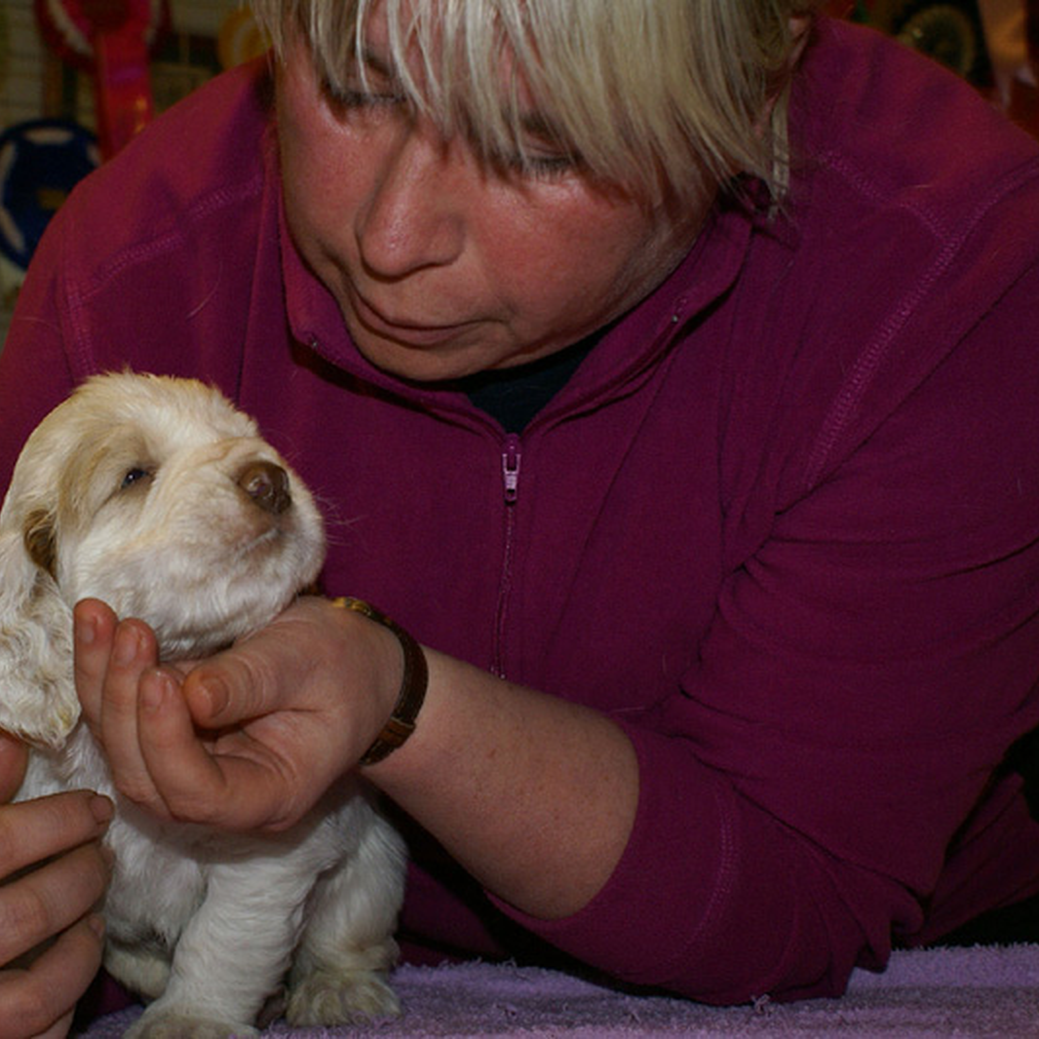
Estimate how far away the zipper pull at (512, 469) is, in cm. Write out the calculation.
Endpoints: (510, 433), (510, 506)
Actual size ≈ 2.9 cm
Size in pixels = 506 − 433 = 73 px
Focal length ≈ 1820 px
Depth = focal length × actual size / size in pixels = 1820 × 2.9 / 73 = 72.3 cm
